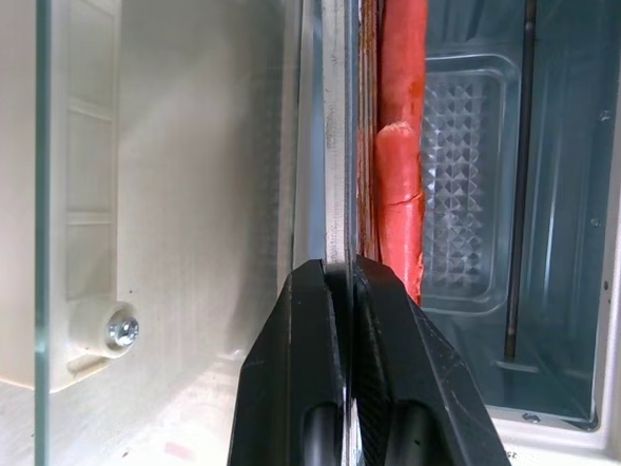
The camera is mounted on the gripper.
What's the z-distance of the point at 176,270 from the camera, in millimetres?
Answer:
Roughly 195 mm.
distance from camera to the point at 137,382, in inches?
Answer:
Roughly 6 in.
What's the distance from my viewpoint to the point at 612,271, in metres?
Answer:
Roughly 0.19 m.
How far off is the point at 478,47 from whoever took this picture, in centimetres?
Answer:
Roughly 34 cm.
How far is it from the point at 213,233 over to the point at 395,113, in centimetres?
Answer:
Roughly 13 cm.
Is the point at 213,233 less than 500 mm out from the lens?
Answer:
Yes.
